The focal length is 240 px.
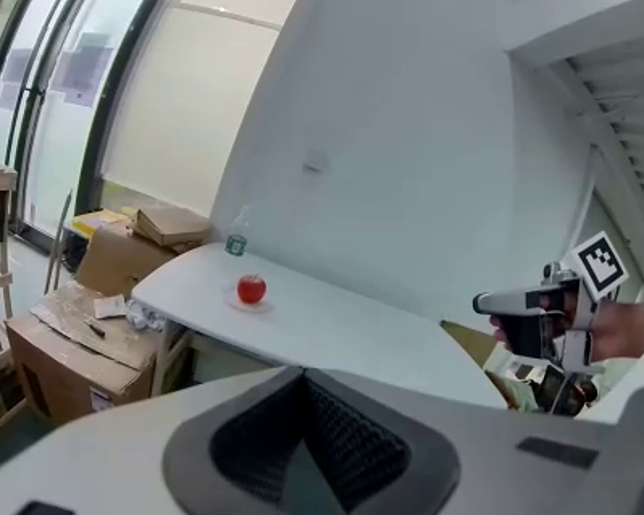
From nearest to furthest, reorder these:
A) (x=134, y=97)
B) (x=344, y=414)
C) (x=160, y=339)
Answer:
(x=344, y=414), (x=160, y=339), (x=134, y=97)

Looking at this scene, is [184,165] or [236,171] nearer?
[236,171]

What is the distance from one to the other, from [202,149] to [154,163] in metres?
0.33

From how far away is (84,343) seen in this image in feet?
1.65

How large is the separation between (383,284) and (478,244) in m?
0.61

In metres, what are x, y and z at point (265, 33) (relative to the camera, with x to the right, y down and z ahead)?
(-0.307, -1.326, 1.104)

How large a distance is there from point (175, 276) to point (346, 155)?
0.87 meters

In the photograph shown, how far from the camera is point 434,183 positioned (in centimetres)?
115.4

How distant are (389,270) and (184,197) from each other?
48.60 inches

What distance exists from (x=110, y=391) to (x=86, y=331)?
0.24m

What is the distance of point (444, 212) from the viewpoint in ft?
3.93

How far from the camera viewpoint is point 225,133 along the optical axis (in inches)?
47.88

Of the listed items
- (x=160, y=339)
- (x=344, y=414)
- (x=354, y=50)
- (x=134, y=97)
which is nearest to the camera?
(x=344, y=414)

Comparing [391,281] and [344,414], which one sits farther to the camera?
[391,281]

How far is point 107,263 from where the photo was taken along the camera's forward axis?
2.409 feet

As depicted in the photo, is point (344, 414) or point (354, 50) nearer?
point (344, 414)

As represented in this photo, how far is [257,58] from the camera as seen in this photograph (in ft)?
3.72

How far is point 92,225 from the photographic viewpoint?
36.34 inches

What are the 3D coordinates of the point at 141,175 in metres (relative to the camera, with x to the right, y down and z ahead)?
(-1.109, -0.514, 1.233)

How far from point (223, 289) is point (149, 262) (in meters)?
0.39

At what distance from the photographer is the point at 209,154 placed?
1.24 m

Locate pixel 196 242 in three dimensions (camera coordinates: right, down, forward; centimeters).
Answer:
(-51.3, -6.0, 91.7)

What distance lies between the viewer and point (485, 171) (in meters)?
1.18
